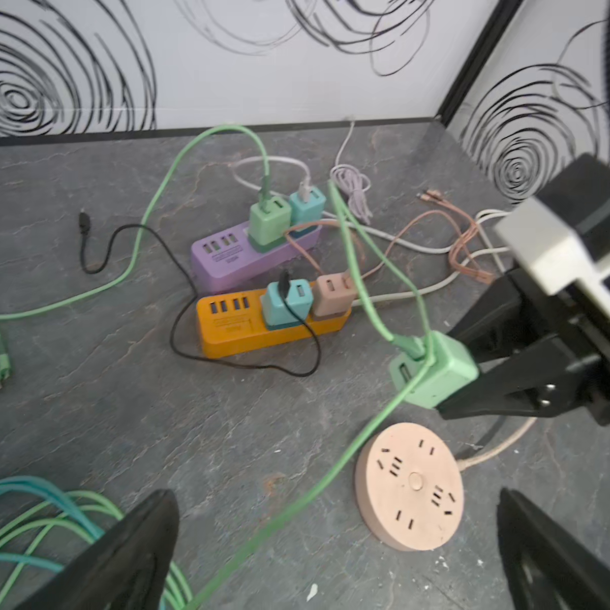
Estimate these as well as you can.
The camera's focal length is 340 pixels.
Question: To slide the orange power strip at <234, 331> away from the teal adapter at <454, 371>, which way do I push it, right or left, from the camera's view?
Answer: left

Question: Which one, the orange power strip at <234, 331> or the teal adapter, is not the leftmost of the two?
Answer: the teal adapter

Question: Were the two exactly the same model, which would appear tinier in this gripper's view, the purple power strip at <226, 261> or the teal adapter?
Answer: the purple power strip

